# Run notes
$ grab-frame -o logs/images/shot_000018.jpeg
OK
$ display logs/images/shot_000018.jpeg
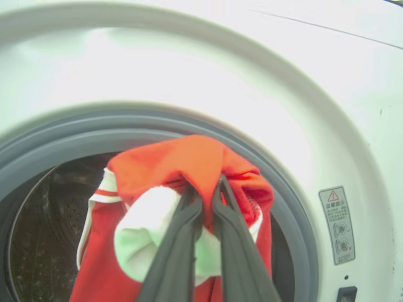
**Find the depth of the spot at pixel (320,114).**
About 6.5 inches from the camera.

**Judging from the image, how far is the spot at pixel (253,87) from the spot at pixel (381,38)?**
Just about 4.4 inches.

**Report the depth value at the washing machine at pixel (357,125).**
The depth is 6.3 inches.

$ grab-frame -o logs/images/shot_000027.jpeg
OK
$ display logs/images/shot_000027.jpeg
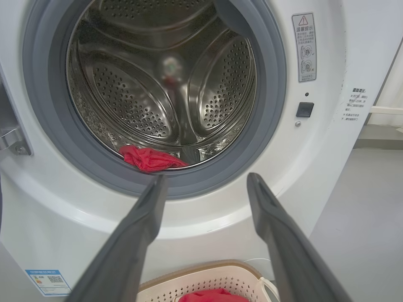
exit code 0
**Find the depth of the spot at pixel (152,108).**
25.3 inches.

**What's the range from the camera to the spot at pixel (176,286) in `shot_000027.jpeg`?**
The spot at pixel (176,286) in `shot_000027.jpeg` sits about 16.1 inches away.

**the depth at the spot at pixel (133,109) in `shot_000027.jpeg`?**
About 25.1 inches from the camera.

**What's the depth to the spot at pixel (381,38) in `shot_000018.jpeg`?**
Estimated at 6.2 inches.

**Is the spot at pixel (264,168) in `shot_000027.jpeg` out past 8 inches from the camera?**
Yes

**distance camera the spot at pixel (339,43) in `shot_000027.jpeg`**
That's 9.8 inches.

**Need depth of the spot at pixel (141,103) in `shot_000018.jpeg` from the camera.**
6.0 inches.

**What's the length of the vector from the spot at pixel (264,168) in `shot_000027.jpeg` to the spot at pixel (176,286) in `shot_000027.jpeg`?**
Close to 12.0 inches.

